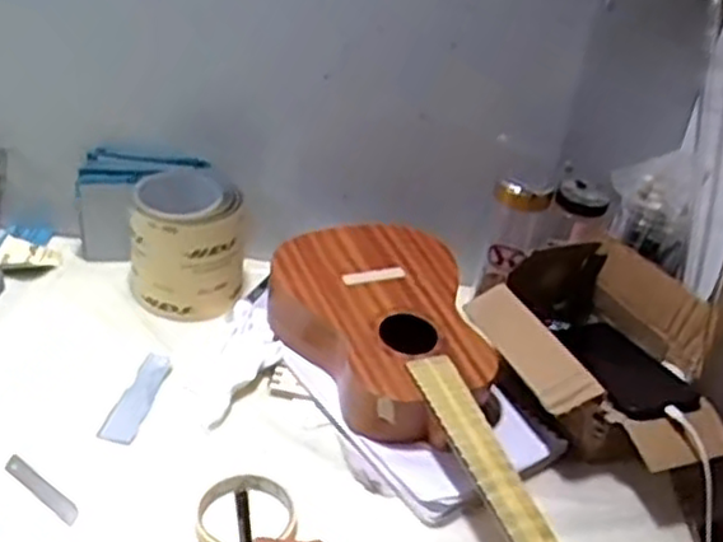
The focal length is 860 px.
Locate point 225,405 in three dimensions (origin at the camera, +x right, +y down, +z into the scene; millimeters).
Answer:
(-137, 135, 861)

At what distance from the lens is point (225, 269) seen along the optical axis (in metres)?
0.952

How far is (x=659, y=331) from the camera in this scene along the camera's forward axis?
0.885 metres

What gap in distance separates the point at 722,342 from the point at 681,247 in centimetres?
11.1

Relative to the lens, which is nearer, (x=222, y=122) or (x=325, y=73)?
(x=325, y=73)

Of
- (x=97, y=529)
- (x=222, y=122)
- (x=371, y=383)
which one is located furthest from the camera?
(x=222, y=122)

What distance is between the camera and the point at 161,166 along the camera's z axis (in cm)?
98.2

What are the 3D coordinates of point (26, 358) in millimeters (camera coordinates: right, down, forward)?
(-350, 91, 889)

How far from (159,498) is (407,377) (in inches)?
9.85

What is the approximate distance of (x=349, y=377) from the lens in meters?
0.813

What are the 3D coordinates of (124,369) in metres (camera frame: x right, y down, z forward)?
(-0.246, 0.102, 0.885)

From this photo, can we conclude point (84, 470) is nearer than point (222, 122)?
Yes

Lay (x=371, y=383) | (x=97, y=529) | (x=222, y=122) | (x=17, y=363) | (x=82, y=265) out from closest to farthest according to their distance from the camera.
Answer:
(x=97, y=529) < (x=371, y=383) < (x=17, y=363) < (x=82, y=265) < (x=222, y=122)

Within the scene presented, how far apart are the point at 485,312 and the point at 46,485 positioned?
1.502ft

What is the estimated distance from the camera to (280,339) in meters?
0.918

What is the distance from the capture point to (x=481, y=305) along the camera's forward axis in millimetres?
909

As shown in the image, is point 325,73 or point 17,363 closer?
point 17,363

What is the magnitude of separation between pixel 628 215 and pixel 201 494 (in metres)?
0.510

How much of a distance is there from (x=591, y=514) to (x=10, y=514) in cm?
52.0

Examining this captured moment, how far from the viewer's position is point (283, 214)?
1135 mm

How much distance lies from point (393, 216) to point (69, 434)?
447 mm

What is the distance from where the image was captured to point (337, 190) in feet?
3.463

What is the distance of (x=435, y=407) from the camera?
783mm
